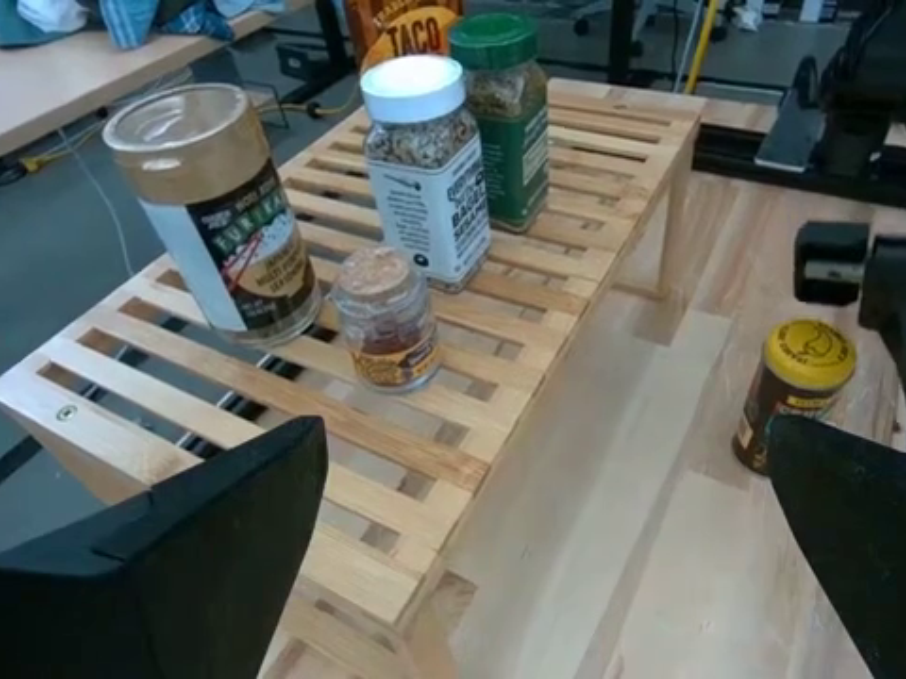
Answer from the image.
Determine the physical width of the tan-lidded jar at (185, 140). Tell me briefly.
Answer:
Just about 5.6 centimeters.
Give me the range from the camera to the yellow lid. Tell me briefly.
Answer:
35.7 centimeters, roughly.
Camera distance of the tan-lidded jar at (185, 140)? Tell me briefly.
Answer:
Close to 23.1 centimeters.
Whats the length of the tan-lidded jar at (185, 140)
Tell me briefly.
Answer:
That's around 12.1 centimeters.
